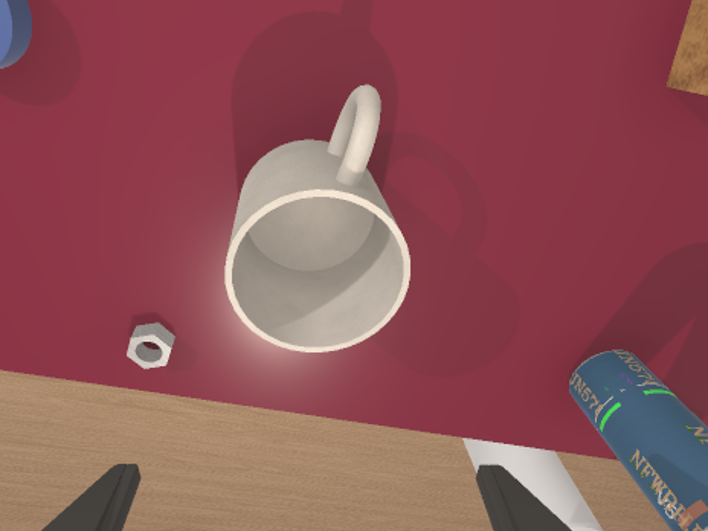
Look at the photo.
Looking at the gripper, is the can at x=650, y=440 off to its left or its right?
right
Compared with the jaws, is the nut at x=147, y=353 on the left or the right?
left
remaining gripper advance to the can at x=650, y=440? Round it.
0.13 m
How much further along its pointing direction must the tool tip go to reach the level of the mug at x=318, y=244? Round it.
0.19 m
